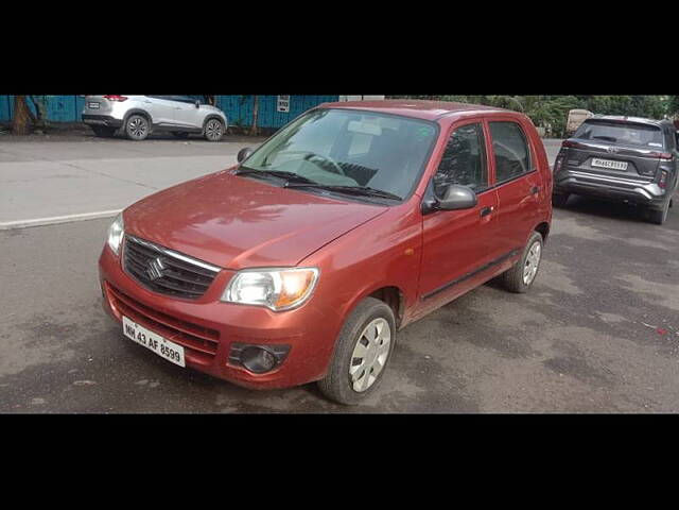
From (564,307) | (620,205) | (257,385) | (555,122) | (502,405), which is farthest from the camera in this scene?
(555,122)

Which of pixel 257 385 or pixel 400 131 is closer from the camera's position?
pixel 257 385

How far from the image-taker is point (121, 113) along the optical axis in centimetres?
1448

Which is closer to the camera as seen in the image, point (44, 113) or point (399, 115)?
point (399, 115)

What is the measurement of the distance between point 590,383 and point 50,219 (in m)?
5.90

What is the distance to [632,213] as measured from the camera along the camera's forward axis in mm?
11070

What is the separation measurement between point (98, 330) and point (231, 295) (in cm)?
165

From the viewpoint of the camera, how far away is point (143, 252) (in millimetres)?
3234

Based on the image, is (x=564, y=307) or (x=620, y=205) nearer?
(x=564, y=307)

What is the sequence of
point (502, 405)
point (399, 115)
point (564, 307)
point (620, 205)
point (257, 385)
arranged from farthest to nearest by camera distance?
point (620, 205), point (564, 307), point (399, 115), point (502, 405), point (257, 385)

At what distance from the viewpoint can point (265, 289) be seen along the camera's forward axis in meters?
2.92

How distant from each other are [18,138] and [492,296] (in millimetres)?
12710

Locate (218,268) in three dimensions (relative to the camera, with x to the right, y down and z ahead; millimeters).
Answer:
(-610, 67, 2938)

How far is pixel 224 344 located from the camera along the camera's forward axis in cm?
292

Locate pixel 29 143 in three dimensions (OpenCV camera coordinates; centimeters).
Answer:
(-691, -247, 1304)

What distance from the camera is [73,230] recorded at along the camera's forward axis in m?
6.52

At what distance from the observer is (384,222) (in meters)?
3.39

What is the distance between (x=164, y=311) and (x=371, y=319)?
1129 millimetres

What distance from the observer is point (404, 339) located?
4.45 metres

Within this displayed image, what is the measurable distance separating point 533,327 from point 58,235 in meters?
4.90

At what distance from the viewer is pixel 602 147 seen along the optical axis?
9.72 meters

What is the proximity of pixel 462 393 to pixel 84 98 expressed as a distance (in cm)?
1701

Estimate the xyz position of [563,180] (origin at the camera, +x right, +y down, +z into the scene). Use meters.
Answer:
(3.91, -1.30, 10.20)
